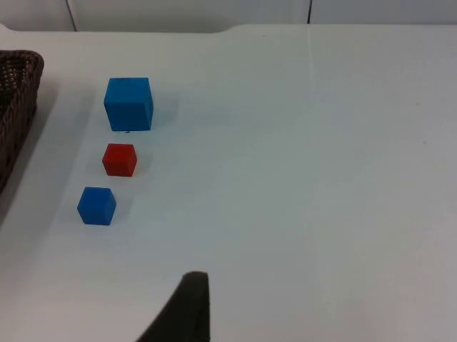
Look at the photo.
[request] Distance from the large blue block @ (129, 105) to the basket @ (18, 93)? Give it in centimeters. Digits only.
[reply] 13
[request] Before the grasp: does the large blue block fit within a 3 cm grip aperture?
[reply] No.
